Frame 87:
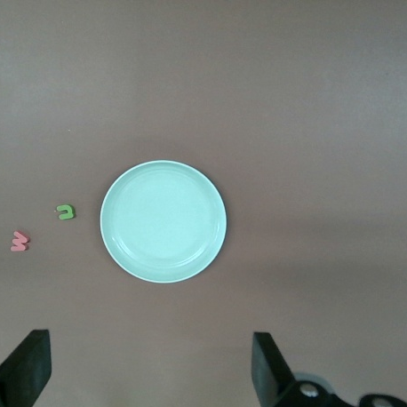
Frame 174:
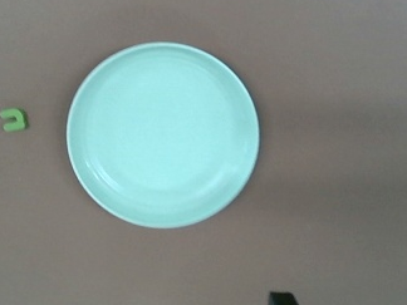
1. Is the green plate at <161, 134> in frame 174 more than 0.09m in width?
yes
